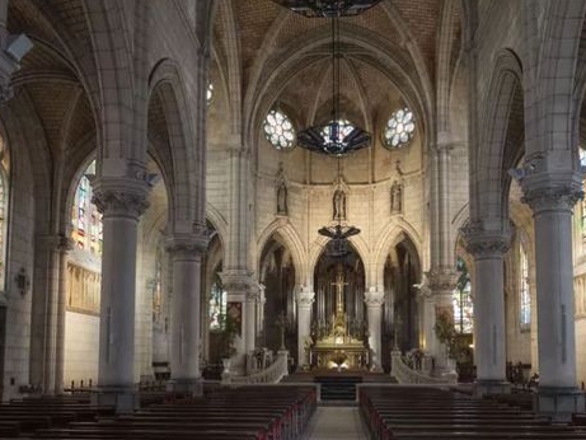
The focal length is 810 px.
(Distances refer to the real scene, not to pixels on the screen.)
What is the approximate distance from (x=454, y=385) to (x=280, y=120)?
20.2 metres

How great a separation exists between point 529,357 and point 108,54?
30782 mm

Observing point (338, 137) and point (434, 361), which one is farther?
point (434, 361)

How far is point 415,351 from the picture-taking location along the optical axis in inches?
1585

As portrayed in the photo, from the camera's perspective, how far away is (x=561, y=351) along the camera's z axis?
16.7 m

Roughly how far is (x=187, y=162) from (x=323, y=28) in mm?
18738

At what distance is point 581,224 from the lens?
111ft

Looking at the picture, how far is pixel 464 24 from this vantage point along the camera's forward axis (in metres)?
27.1

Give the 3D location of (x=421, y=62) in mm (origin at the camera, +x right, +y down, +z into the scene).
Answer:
(6189, -7566, 38853)

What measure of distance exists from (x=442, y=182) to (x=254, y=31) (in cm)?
1181

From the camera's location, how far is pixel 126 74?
18.2 meters

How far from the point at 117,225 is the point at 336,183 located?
30128mm

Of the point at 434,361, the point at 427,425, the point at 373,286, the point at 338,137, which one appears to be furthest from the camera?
the point at 373,286

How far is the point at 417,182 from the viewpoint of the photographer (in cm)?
4399

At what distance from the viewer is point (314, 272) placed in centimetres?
5151

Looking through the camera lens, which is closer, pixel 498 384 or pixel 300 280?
pixel 498 384

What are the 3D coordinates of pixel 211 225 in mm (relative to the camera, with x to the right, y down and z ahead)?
(-4208, 297, 41709)

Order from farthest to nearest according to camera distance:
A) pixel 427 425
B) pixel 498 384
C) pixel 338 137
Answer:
pixel 338 137 > pixel 498 384 > pixel 427 425

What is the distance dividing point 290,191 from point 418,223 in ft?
25.7

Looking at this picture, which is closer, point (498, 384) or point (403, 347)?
point (498, 384)

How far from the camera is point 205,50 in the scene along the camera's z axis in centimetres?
2723

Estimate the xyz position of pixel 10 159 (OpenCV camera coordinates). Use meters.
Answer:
(-9.01, -1.93, 25.84)

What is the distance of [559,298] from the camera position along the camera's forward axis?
663 inches
